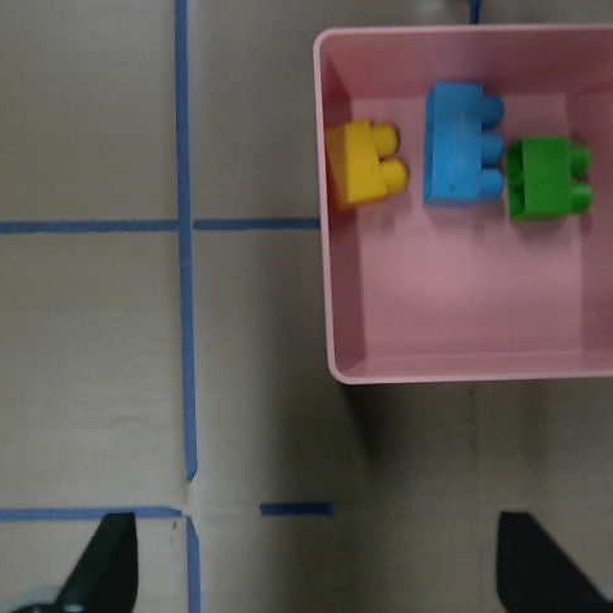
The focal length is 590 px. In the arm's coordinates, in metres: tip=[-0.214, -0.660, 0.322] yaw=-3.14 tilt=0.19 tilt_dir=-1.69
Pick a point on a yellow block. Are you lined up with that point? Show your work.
Yellow block: pixel (367, 178)
Spot straight below the gripper: (285, 408)
Offset right in the image ≈ 0.065 m
Offset up in the image ≈ 0.180 m
Image right, in the arm's axes = (cos(yaw), sin(yaw)) = (cos(-3.14), sin(-3.14)) = (-1.000, -0.002)
Image up, in the arm's axes = (-sin(yaw), cos(yaw)) = (0.002, -1.000)
Move = offset right * image right + offset up * image up = 0.065 * (-1.000, -0.002) + 0.180 * (0.002, -1.000) = (-0.065, -0.180) m
New position = tip + move = (-0.214, -0.660) + (-0.065, -0.180) = (-0.279, -0.840) m
Distance to move = sqrt((-0.065)^2 + (-0.180)^2) = 0.191 m
Lined up (within 0.02 m)? 0.191 >= 0.02, so no
